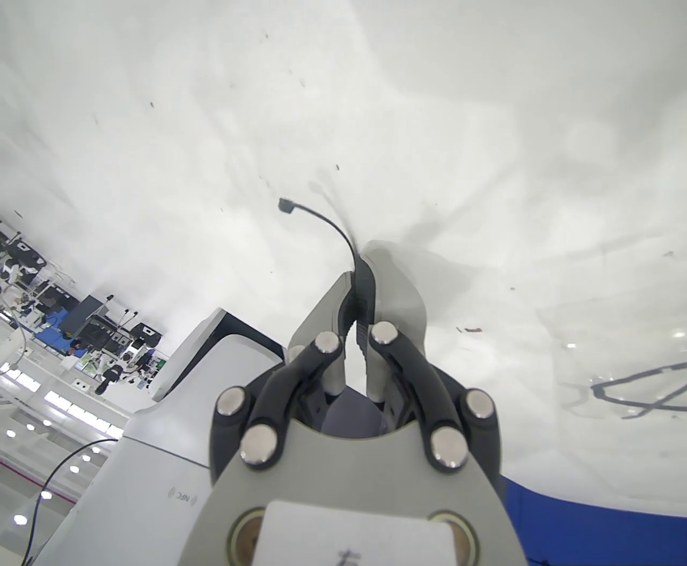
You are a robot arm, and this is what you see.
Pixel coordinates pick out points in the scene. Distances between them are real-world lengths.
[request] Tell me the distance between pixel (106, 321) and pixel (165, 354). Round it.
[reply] 46 inches
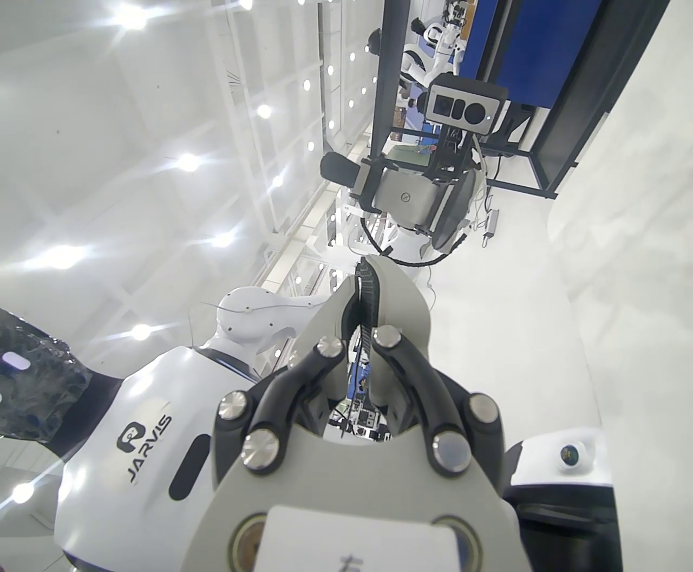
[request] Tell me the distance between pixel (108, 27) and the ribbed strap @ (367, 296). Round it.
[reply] 172 inches
